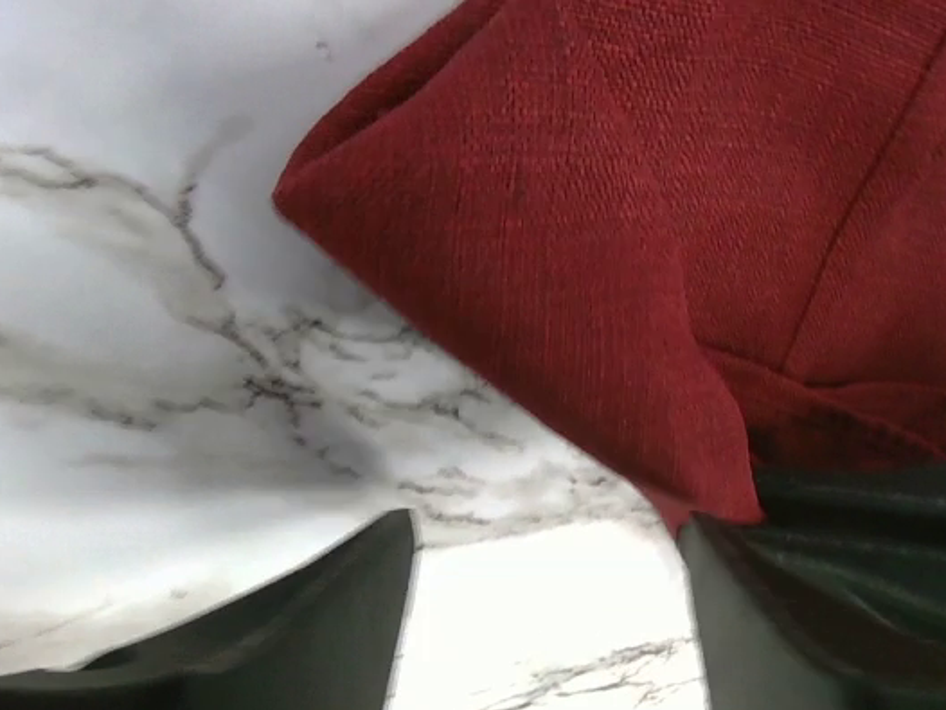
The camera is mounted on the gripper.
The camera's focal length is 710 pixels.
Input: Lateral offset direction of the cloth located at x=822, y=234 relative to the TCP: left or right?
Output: Right
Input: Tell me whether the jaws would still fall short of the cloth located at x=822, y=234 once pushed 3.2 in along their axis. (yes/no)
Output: No
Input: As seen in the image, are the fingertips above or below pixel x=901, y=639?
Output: Above
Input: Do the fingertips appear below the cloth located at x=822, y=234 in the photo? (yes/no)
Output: Yes
